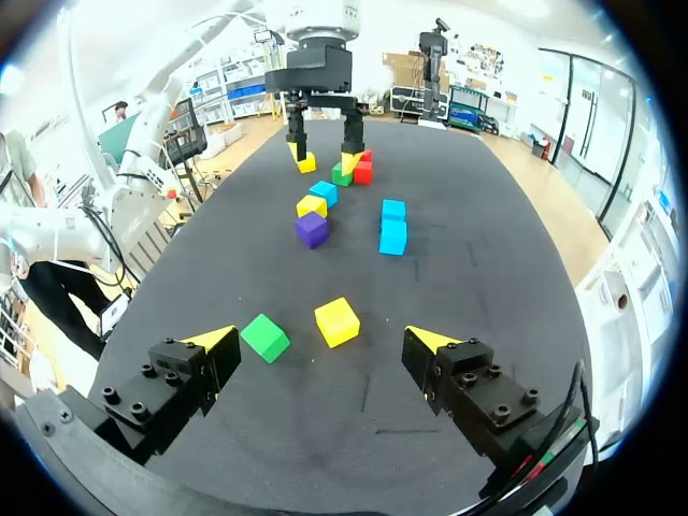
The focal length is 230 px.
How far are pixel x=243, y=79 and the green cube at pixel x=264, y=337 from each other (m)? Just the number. 5.038
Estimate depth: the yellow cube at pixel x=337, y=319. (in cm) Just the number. 18.8
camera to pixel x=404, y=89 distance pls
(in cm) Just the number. 285.8
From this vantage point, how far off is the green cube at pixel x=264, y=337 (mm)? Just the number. 180
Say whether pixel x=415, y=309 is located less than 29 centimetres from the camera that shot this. yep
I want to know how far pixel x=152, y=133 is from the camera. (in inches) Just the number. 17.5
